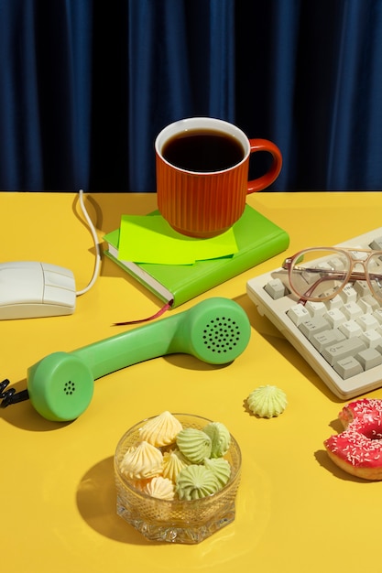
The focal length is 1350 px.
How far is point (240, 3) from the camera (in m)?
1.38
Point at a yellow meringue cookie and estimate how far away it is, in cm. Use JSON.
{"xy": [161, 429], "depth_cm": 105.0}
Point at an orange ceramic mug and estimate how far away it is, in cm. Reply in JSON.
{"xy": [207, 174], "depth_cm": 121.0}
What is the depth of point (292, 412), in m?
1.12
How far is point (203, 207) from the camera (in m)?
1.24
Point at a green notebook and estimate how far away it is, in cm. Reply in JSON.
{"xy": [207, 271], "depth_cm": 123.7}
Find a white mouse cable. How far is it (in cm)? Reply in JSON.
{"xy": [95, 245], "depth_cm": 128.8}
